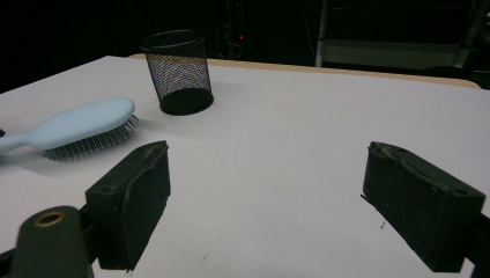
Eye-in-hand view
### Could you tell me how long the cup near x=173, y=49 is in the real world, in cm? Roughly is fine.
12 cm

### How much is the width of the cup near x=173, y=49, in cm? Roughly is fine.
7 cm

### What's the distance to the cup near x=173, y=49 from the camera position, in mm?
307 mm

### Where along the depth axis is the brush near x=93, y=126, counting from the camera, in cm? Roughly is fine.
27 cm

